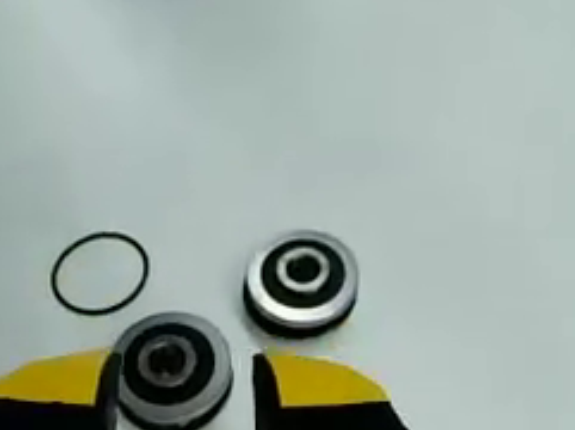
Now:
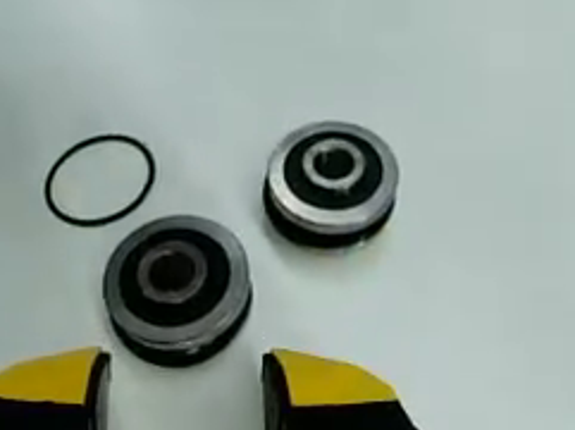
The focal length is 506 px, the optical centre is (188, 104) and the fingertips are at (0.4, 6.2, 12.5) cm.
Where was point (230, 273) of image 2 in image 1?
[215, 362]
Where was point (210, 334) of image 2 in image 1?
[199, 410]
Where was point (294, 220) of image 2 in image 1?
[269, 318]
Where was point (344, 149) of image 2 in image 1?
[312, 256]
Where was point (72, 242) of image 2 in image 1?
[77, 328]
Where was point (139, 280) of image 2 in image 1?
[139, 367]
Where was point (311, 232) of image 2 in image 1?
[284, 327]
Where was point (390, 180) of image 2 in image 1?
[351, 282]
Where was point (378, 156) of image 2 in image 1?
[341, 261]
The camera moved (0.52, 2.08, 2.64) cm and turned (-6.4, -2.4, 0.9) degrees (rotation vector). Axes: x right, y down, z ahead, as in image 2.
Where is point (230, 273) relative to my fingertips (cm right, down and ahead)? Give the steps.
Same point in image 1: (215, 362)
Lens distortion: too large to triangulate
Depth by eye ≈ 13.4 cm
Right of the camera ≈ 1.2 cm
Down from the camera ≈ 4.7 cm
From the fingertips = (right, down, depth) - fingertips = (1.2, 4.7, 13.4) - (0.4, 6.2, 12.5) = (0.8, -1.5, 0.9) cm
Between the fingers? maybe
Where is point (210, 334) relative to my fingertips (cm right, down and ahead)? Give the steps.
Same point in image 1: (199, 410)
Lens distortion: significant, but it mostly cancels in the depth
Without the rotation = (199, 410) rotated by (6.4, 2.4, -0.9) degrees = (223, 338)
Parallax in x = 223 - 210 = 13 px
Pixels from centre = 223 - 188 = 35 px
Depth = (focal length × move right - pixels from centre × move ahead) / parallax = (506 × 0.52 - 35 × 2.64) / 13 = (263.12 - 92.4) / 13 = 170.72 / 13 = 13.1 cm
Right of the camera ≈ 0.6 cm
Down from the camera ≈ 6.5 cm
From the fingertips = (right, down, depth) - fingertips = (0.6, 6.5, 13.1) - (0.4, 6.2, 12.5) = (0.2, 0.3, 0.6) cm
Between the fingers? maybe
